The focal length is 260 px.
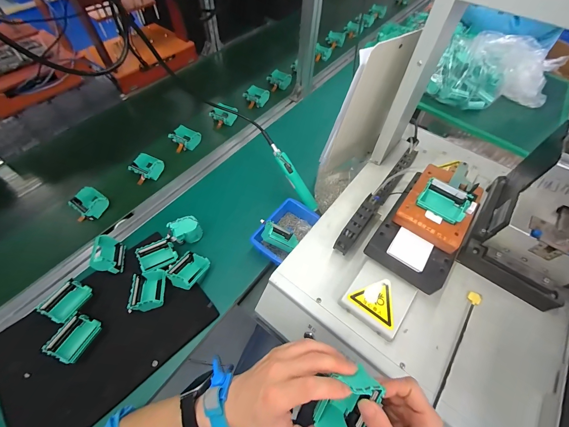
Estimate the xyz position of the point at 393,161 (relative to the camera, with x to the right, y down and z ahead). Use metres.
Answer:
(0.250, -0.119, 0.597)

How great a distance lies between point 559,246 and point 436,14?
0.373 m

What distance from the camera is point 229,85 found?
3.658 ft

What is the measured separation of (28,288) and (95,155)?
35.4 cm

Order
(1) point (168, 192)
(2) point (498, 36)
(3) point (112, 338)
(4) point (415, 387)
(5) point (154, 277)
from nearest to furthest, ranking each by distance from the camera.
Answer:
(4) point (415, 387), (3) point (112, 338), (5) point (154, 277), (1) point (168, 192), (2) point (498, 36)

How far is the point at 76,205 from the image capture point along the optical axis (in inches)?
25.44

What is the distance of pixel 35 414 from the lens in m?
0.433

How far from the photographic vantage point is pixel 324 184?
64.9 centimetres

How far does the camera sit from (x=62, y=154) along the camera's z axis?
75.4 cm

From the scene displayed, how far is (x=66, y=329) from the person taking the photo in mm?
465

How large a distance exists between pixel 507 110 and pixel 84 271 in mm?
1451

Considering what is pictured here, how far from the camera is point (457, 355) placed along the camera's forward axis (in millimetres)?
390

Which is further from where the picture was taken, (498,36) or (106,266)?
(498,36)

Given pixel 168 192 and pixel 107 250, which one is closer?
pixel 107 250

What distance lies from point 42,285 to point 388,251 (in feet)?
2.239

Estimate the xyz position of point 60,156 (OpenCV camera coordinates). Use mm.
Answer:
(-646, -164, 752)

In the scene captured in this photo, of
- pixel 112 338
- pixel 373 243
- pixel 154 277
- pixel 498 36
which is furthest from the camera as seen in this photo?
pixel 498 36

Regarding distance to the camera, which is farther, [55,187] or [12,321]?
[55,187]

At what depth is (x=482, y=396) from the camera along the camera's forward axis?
363mm

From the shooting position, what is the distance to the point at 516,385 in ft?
1.207

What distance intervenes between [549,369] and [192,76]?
1145 millimetres

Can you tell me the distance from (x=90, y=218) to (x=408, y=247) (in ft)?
2.259

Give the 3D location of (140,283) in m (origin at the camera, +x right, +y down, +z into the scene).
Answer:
(-0.287, 0.139, 0.518)
